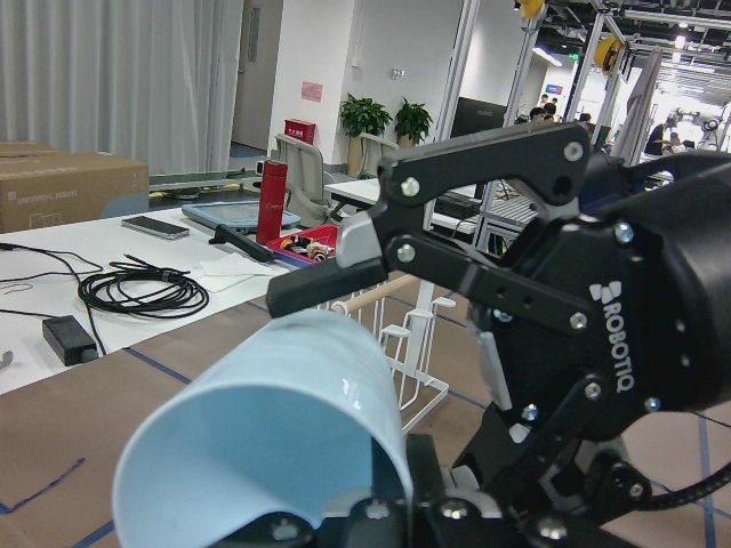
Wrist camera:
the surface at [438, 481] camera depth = 12.9 cm
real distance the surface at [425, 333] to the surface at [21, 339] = 62.7 cm
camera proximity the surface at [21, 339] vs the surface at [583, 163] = the surface at [583, 163]
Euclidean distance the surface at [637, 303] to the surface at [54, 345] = 85.0 cm
